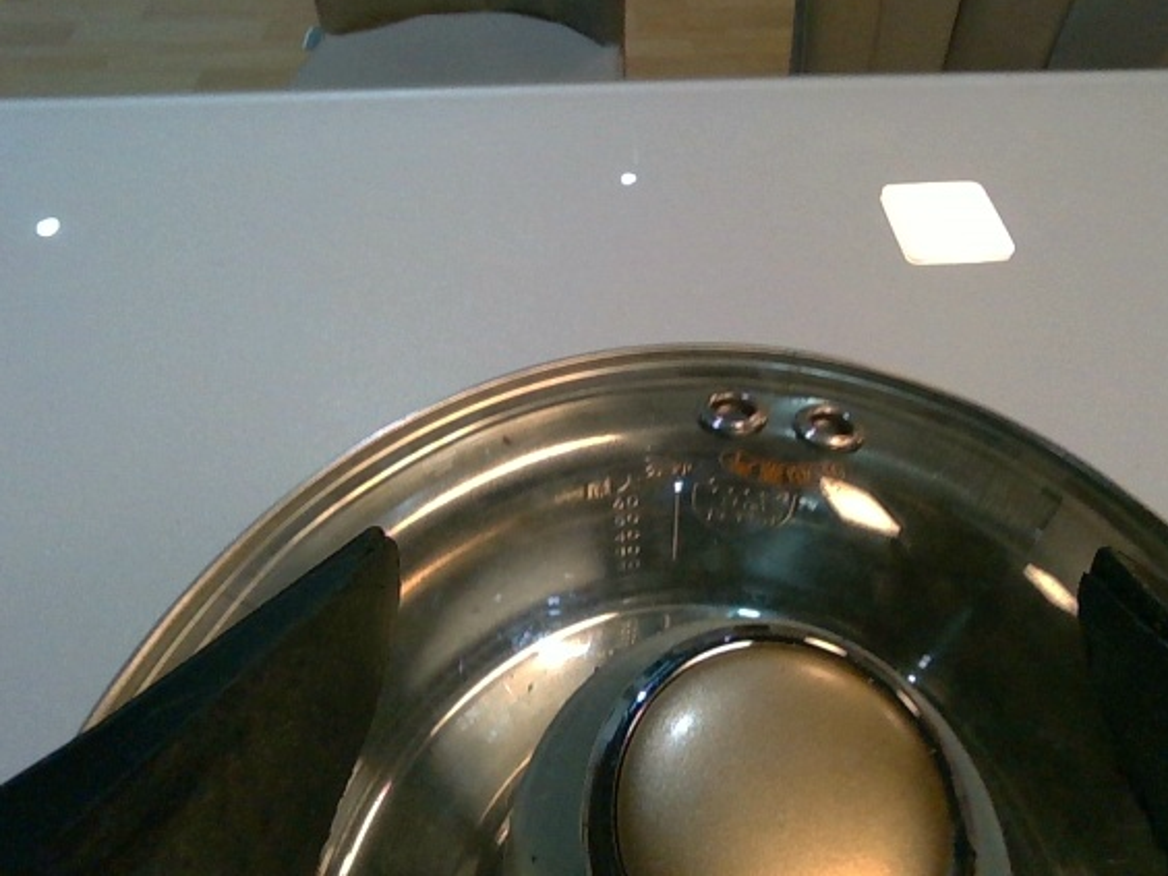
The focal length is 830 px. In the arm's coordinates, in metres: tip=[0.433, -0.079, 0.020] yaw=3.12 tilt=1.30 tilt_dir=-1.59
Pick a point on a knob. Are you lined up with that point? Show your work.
Knob: at (777, 771)
Going straight down, the gripper lands at: (727, 593)
Offset right in the picture: about 0.004 m
Offset up in the picture: about -0.023 m
Picture right, in the arm's axes = (cos(yaw), sin(yaw)) = (cos(3.12), sin(3.12)) = (-1.000, 0.022)
Picture up, in the arm's axes = (-sin(yaw), cos(yaw)) = (-0.022, -1.000)
Move = offset right * picture right + offset up * picture up = 0.004 * (-1.000, 0.022) + (-0.023) * (-0.022, -1.000) = (-0.003, 0.023) m
Target = tip + move = (0.433, -0.079) + (-0.003, 0.023) = (0.430, -0.056) m
Distance to move = sqrt((-0.003)^2 + 0.023^2) = 0.023 m
Lined up (within 0.02 m)? 0.023 >= 0.02, so no
